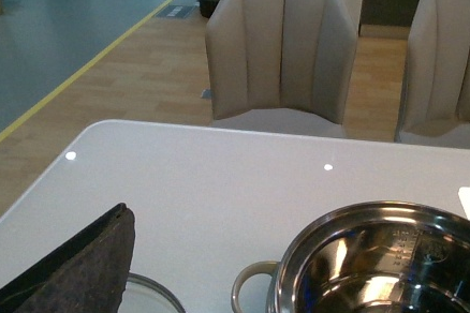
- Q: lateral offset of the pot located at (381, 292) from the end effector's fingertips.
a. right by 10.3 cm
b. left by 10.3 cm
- a. right by 10.3 cm
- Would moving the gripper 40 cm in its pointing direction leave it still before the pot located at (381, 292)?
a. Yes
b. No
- b. No
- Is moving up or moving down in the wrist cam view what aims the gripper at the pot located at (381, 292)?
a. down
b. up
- a. down
